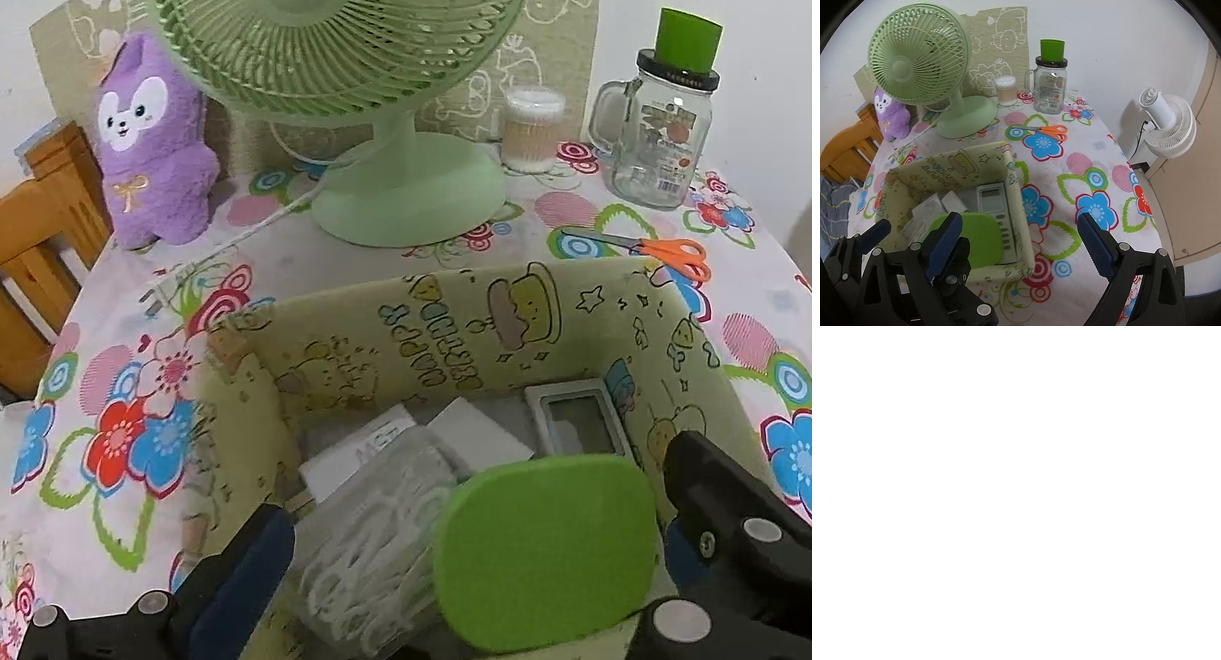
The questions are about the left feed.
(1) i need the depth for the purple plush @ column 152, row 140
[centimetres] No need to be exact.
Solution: Approximately 32 cm.
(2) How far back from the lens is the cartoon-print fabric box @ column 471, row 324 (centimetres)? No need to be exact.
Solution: Approximately 19 cm.
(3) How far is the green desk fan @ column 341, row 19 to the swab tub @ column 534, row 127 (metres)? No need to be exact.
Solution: Approximately 0.24 m.
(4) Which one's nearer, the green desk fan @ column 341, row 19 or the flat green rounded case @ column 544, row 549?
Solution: The flat green rounded case.
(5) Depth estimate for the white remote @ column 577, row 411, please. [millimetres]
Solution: Approximately 206 mm.
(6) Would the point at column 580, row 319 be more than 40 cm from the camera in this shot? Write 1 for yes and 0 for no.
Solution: 0
